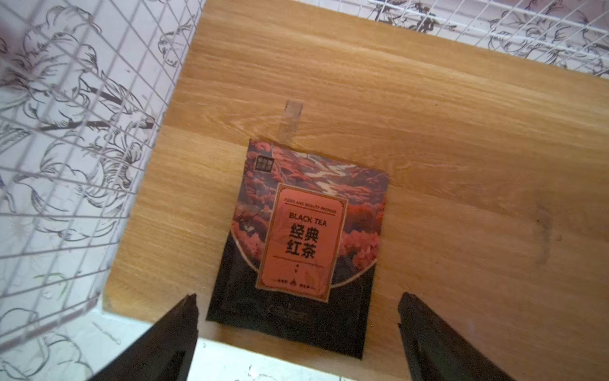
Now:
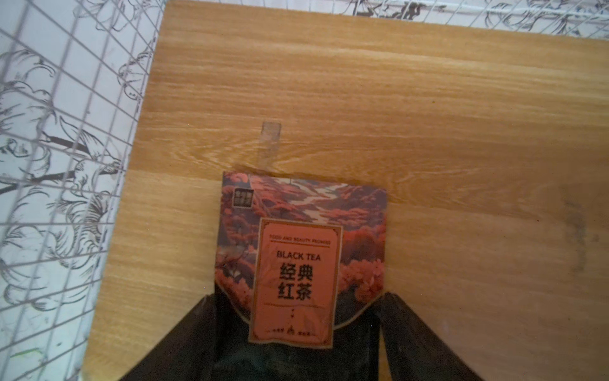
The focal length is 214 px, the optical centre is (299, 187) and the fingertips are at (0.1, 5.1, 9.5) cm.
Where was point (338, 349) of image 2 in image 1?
[333, 304]
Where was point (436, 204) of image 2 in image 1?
[429, 192]
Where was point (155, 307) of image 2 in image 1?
[174, 246]
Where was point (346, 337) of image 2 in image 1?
[340, 295]
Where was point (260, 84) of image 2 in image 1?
[288, 68]
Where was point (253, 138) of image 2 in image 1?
[277, 114]
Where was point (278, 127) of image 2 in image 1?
[300, 107]
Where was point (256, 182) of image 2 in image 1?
[277, 152]
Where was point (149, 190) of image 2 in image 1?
[180, 145]
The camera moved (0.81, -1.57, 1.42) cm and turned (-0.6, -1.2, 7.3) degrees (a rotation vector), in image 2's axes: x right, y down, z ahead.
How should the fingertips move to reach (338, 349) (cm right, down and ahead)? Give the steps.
In image 1: (333, 304)
Lens distortion: small
Without the rotation = (333, 304) rotated by (0.6, 1.2, -7.3) degrees = (352, 296)
Shift in y = 296 − 349 = -53 px
Pixels from centre = 296 − 187 = 109 px
Depth = (focal length × move down − pixels from centre × move ahead) ÷ shift = (214 × (-1.57) − 109 × 1.42) ÷ (-53) = (-335.98 − 154.78) ÷ (-53) = -490.76 ÷ (-53) = 9.3 cm
Right of the camera ≈ 1.7 cm
Down from the camera ≈ 6.5 cm
From the fingertips = (right, down, depth) − fingertips = (1.7, 6.5, 9.3) − (0.1, 5.1, 9.5) = (1.6, 1.4, -0.2) cm
Between the fingers? maybe
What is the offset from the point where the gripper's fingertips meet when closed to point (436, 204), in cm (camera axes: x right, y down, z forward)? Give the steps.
In image 1: (429, 192)
Lens distortion: small
Without the rotation = (429, 192) rotated by (0.6, 1.2, -7.3) degrees = (435, 173)
Shift in y = 173 − 204 = -31 px
Pixels from centre = 173 − 187 = -14 px
Depth = (focal length × move down − pixels from centre × move ahead) ÷ shift = (214 × (-1.57) − (-14) × 1.42) ÷ (-31) = (-335.98 − (-19.88)) ÷ (-31) = -316.1 ÷ (-31) = 10.2 cm
Right of the camera = (x − centre x) × depth ÷ focal length = (436 − 299) × 10.2 ÷ 214 = 6.5 cm
Down from the camera = (y − centre y) × depth ÷ focal length = (204 − 187) × 10.2 ÷ 214 = 0.8 cm
From the fingertips = (right, down, depth) − fingertips = (6.5, 0.8, 10.2) − (0.1, 5.1, 9.5) = (6.4, -4.3, 0.7) cm
Between the fingers? no
